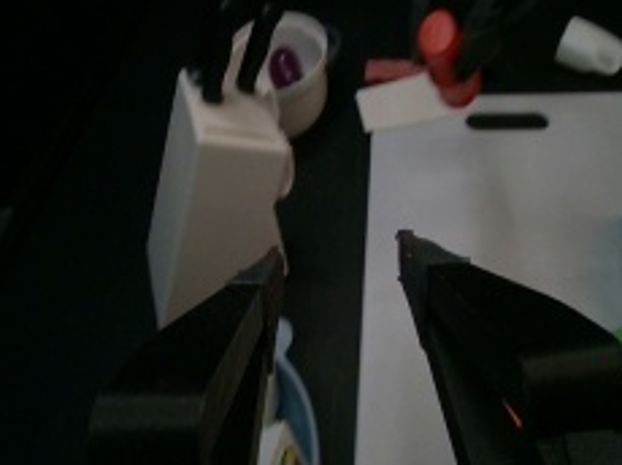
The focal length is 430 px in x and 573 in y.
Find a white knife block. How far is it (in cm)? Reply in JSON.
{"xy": [225, 166], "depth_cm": 27.3}
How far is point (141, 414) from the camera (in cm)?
7.0
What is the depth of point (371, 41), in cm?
49.8
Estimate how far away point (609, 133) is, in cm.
38.6
